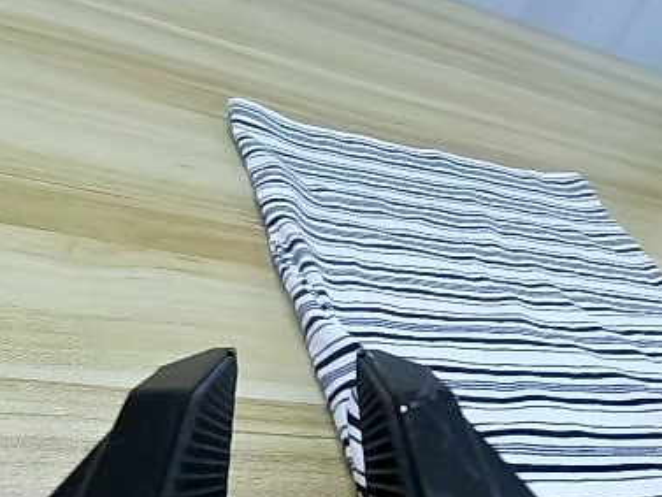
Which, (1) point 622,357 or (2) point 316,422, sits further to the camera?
(1) point 622,357

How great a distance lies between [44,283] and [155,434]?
6.35 inches

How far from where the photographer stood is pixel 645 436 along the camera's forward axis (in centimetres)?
23.8

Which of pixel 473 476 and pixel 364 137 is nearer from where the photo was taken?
pixel 473 476

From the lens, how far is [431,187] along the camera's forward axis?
1.197 feet

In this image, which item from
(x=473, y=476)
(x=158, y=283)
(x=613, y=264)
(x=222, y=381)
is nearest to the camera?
(x=473, y=476)

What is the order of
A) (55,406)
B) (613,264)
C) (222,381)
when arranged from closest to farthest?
1. (222,381)
2. (55,406)
3. (613,264)

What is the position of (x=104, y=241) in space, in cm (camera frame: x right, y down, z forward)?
(-9.7, -0.3, 22.8)

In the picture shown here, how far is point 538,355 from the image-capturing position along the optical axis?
260 millimetres

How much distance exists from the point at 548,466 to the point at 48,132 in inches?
10.97

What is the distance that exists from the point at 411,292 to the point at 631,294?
16.6cm

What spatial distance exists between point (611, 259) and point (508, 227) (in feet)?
0.26

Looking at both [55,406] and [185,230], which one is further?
[185,230]

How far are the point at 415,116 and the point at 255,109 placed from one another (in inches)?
6.01

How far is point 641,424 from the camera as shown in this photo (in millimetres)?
244

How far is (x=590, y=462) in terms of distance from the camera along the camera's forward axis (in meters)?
0.21

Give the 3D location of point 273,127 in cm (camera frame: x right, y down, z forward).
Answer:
(-3.7, -7.5, 35.2)

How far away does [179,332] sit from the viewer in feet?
0.67

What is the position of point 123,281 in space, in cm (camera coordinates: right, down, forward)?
(-8.4, 1.4, 21.4)

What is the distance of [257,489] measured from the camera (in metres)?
0.16

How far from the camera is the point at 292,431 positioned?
0.18 metres

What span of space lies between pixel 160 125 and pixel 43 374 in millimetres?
183

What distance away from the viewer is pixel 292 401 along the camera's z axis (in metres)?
0.19
